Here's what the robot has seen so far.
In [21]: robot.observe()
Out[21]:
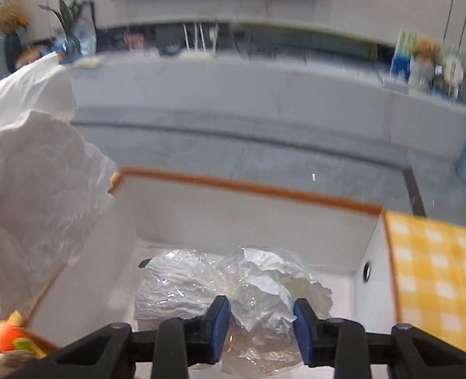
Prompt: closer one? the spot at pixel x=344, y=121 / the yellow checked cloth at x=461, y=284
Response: the yellow checked cloth at x=461, y=284

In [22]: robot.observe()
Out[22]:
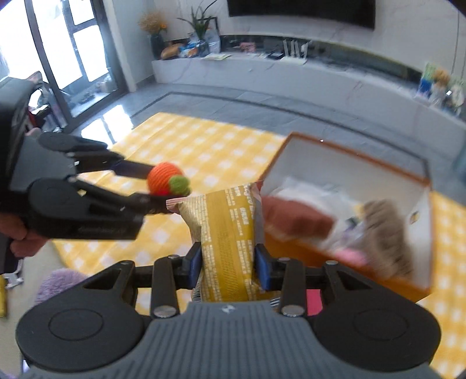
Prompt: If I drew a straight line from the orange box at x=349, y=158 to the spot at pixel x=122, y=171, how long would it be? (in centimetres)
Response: approximately 35.9 centimeters

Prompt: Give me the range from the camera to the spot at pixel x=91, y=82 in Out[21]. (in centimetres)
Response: approximately 176.2 centimeters

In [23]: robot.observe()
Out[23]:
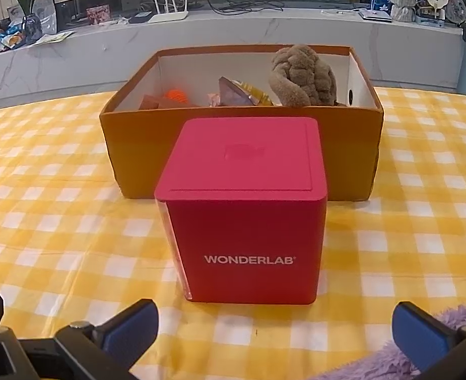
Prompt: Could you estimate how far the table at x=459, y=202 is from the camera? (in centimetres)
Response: approximately 39.1 centimeters

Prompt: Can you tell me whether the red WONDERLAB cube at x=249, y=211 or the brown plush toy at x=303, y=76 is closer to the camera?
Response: the red WONDERLAB cube

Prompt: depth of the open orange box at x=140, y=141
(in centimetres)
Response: approximately 39.4 centimeters

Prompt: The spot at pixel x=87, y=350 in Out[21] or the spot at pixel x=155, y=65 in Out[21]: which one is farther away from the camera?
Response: the spot at pixel x=155, y=65 in Out[21]

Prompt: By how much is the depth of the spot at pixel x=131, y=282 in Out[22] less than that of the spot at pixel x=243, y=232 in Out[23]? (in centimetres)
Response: 18.1 centimeters

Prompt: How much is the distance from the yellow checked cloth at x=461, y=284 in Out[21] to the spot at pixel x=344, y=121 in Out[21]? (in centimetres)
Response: approximately 128.8 centimeters

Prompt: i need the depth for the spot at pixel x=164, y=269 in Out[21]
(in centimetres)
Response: approximately 14.7 centimeters

